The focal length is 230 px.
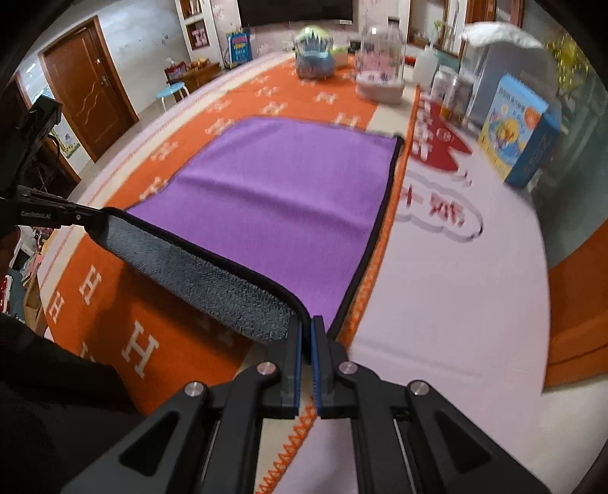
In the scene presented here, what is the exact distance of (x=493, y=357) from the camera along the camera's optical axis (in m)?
0.162

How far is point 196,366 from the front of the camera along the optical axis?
0.178 metres

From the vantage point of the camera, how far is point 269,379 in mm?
67

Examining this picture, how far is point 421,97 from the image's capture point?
0.416 meters

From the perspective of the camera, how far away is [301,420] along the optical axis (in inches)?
6.10

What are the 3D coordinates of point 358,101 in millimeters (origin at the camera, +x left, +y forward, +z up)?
(-110, 385, 326)

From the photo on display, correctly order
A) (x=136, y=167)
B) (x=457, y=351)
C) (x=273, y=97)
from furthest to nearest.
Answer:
(x=273, y=97)
(x=136, y=167)
(x=457, y=351)

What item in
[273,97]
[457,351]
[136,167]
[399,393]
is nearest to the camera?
[399,393]

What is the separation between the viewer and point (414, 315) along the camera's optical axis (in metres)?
0.192

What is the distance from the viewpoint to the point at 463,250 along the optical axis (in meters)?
0.219

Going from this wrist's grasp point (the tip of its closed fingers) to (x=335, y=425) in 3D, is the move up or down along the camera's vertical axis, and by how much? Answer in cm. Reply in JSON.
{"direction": "down", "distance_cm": 9.6}

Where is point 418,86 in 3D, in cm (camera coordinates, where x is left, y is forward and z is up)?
(-32.1, 46.0, 49.7)

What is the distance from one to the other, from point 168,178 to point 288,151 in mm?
194

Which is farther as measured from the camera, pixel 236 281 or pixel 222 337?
pixel 222 337

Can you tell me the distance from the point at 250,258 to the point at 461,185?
0.300m

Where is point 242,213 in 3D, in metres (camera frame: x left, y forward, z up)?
(0.070, 0.248, 0.053)

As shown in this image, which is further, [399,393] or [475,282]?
[475,282]

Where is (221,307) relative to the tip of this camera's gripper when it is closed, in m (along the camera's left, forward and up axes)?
(0.054, 0.010, 0.007)

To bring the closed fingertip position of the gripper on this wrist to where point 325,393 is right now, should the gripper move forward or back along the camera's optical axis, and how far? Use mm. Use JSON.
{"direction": "back", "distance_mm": 65}

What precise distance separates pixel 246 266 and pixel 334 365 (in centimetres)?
16.0

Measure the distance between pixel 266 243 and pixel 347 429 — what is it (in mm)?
186

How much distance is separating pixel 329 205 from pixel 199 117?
0.397m

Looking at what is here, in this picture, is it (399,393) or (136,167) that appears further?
(136,167)

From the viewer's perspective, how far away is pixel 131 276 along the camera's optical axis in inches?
8.84

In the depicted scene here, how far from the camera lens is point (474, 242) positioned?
0.224 m

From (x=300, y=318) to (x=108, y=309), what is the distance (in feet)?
0.849

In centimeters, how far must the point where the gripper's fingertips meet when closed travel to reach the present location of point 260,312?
2.8
